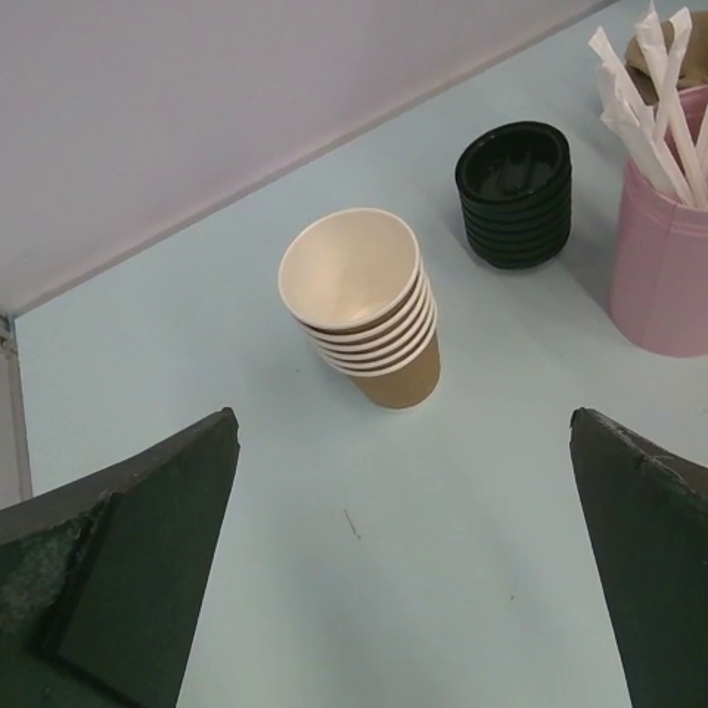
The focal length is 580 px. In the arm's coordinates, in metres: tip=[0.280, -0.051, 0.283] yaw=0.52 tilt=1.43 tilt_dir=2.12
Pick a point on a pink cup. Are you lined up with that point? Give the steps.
Pink cup: at (692, 266)
Where the gripper would land if lowered vertically: (501, 596)
Gap right in the image ≈ 0.138 m
Gap up in the image ≈ 0.161 m
Image right, in the arm's axes = (cos(yaw), sin(yaw)) = (cos(0.52), sin(0.52)) = (0.868, 0.497)
Image up, in the arm's axes = (-sin(yaw), cos(yaw)) = (-0.497, 0.868)
Move = gap right · image right + gap up · image up = 0.138 · (0.868, 0.497) + 0.161 · (-0.497, 0.868) = (0.040, 0.208) m
Goal = tip + move = (0.280, -0.051) + (0.040, 0.208) = (0.320, 0.157) m
Distance to move = √(0.040² + 0.208²) = 0.212 m
Lined up (within 0.02 m)? 0.212 ≥ 0.02, so no
